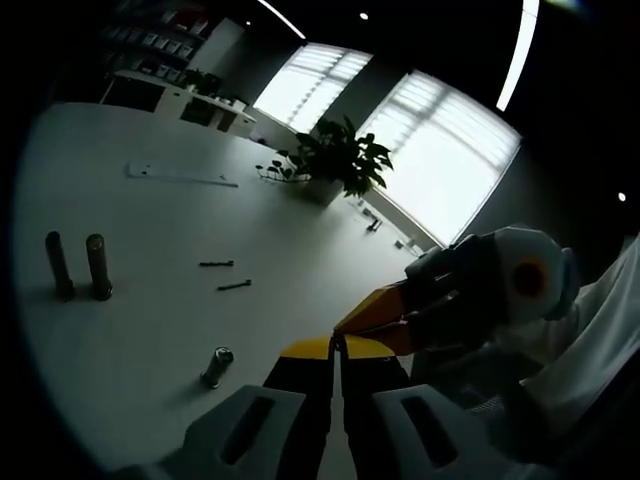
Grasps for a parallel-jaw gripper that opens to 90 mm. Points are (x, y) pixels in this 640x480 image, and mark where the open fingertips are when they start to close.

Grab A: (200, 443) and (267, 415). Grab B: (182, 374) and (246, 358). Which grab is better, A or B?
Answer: B

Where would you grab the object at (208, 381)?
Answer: [[198, 356], [236, 380]]

